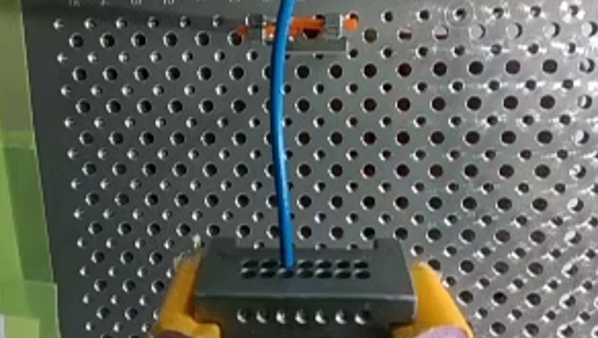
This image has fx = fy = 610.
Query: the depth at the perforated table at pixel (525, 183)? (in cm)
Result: 36.5
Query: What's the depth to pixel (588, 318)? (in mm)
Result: 378
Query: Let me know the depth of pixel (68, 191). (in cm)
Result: 40.5
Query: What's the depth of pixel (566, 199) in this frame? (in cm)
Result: 36.4
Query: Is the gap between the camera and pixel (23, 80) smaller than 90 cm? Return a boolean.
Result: True
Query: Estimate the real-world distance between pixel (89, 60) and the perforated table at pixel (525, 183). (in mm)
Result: 275
